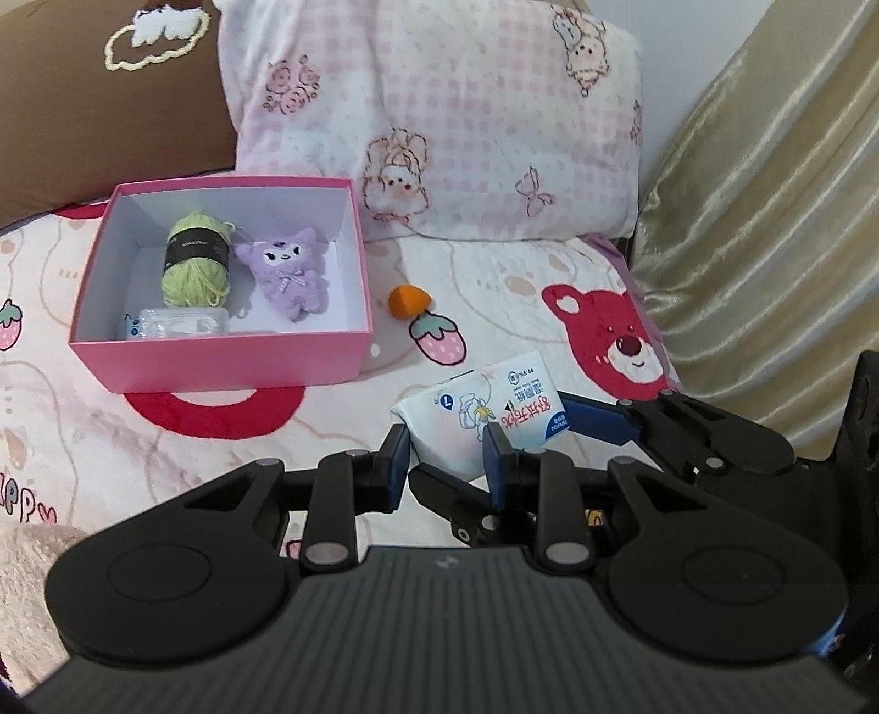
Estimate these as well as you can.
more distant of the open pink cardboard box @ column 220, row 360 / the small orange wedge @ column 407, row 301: small orange wedge
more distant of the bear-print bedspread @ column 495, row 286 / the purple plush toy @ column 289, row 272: bear-print bedspread
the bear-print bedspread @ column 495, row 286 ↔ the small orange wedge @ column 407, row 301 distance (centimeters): 15.4
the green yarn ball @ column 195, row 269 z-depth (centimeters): 36.0
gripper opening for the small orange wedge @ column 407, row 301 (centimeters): 5.4
